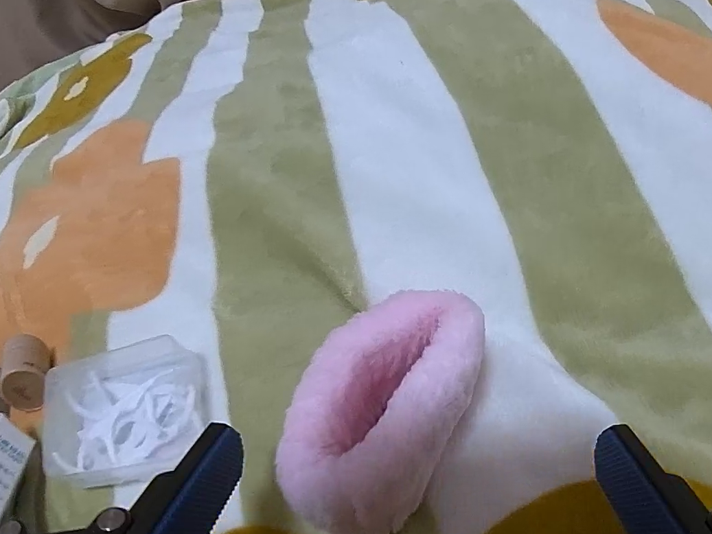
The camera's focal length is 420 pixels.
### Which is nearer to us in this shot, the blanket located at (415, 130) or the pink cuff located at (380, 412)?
the pink cuff

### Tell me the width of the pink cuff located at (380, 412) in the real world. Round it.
approximately 2 in

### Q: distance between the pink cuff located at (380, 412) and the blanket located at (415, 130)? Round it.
approximately 6 in

